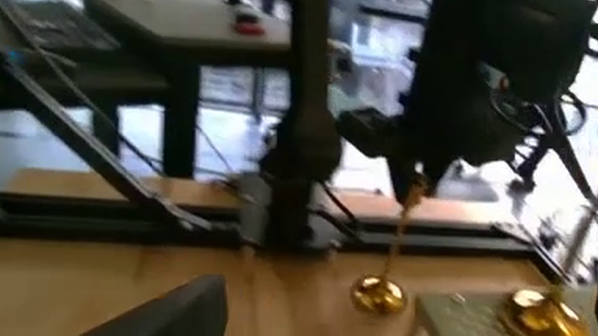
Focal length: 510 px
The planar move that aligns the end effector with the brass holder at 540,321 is 0.102 m right and 0.140 m down.
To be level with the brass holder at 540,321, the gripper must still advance 0.199 m.
